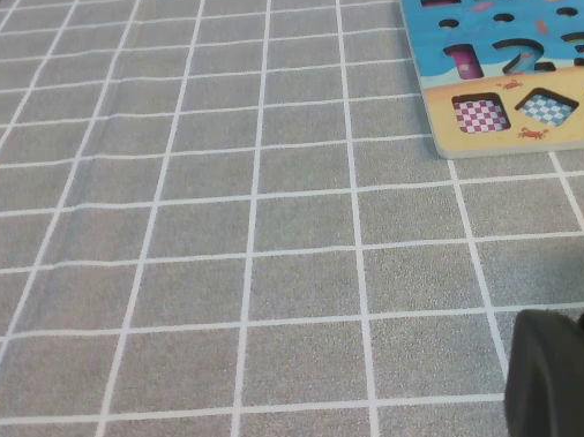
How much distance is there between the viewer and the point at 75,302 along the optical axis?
29.4 centimetres

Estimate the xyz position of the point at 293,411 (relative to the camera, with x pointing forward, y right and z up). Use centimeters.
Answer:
(24.4, 0.1, -6.7)

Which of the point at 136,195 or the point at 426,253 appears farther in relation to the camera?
the point at 136,195

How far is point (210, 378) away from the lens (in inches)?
10.15

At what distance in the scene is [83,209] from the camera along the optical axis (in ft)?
1.116

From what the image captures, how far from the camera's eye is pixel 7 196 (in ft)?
1.164

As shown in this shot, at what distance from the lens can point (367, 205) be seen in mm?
319

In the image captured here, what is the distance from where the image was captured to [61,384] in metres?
0.264

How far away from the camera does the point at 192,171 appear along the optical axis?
0.353 meters

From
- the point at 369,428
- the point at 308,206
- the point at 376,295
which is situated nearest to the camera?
the point at 369,428

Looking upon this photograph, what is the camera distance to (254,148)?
1.187 ft

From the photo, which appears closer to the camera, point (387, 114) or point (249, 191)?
point (249, 191)

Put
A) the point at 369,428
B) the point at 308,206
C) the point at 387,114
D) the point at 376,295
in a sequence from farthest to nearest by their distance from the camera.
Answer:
the point at 387,114 → the point at 308,206 → the point at 376,295 → the point at 369,428

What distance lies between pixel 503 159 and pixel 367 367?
13.4 centimetres

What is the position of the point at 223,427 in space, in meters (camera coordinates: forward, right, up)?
(0.242, -0.023, -0.071)

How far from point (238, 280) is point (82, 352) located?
0.066 metres

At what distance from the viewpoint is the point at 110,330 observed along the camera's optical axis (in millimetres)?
281

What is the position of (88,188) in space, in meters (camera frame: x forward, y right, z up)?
(0.352, -0.101, 0.015)

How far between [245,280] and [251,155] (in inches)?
3.44

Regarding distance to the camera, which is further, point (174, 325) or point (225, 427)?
point (174, 325)

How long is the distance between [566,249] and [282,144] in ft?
0.486

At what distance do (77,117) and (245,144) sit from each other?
0.350 ft

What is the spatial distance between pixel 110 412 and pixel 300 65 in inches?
9.51
